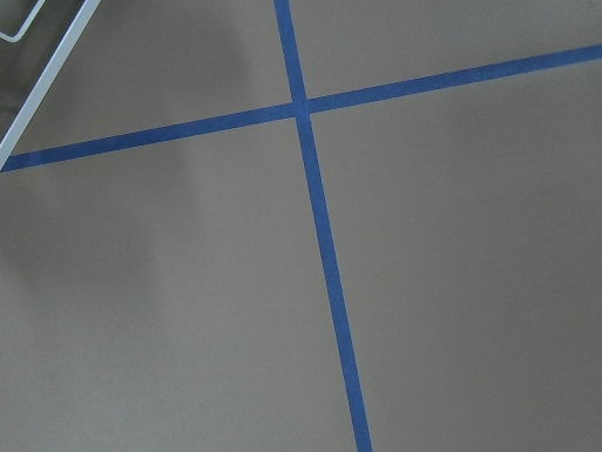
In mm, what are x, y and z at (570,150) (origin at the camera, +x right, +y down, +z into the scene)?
(181, -50, 368)

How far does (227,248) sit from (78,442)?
0.545 ft

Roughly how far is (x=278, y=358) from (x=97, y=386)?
12.4 centimetres

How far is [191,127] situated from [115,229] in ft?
0.28

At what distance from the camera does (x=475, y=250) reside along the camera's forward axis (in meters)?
0.37

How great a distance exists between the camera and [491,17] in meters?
0.37

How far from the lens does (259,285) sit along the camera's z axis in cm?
36.8

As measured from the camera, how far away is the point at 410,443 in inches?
14.32

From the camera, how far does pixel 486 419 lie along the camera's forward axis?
1.192 ft

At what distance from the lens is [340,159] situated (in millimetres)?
370

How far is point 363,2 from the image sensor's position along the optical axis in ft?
1.22

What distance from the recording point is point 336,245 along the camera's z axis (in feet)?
1.21

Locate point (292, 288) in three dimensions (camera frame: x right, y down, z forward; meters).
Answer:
(-0.006, 0.042, 0.368)

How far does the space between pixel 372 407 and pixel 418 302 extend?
0.254 ft

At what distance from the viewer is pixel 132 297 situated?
0.37 meters

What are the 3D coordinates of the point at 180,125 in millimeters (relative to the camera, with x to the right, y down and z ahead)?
(-82, -68, 372)

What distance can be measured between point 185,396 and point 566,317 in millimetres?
261

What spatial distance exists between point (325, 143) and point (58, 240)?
0.634 feet
